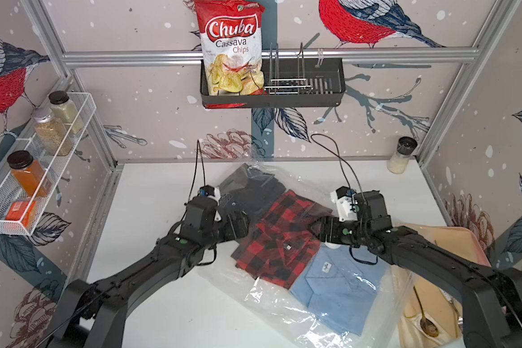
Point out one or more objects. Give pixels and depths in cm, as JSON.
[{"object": "orange sauce jar", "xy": [26, 171], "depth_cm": 67.0}, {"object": "red Chuba cassava chips bag", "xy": [230, 31], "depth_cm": 83.1}, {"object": "spice jar black lid", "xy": [57, 97], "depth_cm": 81.7}, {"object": "small orange box", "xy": [18, 211], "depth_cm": 68.2}, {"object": "pepper grinder black cap", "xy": [406, 146], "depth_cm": 111.6}]
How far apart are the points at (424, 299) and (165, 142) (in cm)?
99.4
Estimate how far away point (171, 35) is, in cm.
92.3
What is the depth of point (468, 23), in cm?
91.5
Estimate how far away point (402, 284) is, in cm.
89.3
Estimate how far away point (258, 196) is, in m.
1.083
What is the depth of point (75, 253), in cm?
104.6
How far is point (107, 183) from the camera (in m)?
1.242
